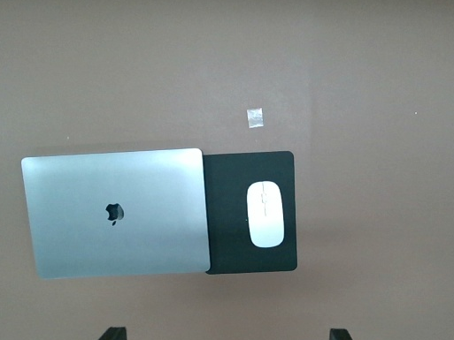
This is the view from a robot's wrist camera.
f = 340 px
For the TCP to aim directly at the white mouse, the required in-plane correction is 3.2 cm to the right and 4.6 cm up.
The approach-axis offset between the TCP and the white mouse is 42.1 cm.
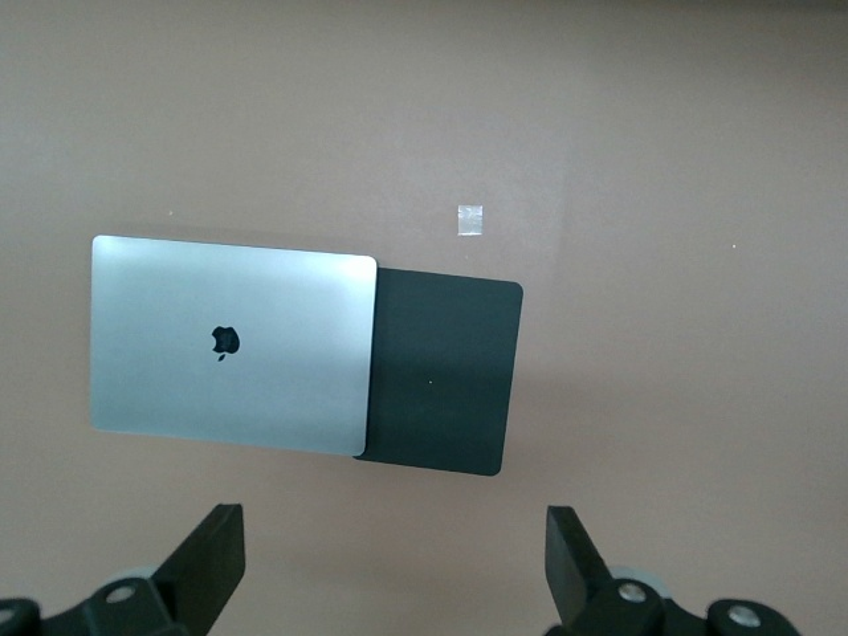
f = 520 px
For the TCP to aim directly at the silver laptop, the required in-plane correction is 20.3 cm to the left and 0.8 cm up.
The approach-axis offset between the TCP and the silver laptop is 37.6 cm.
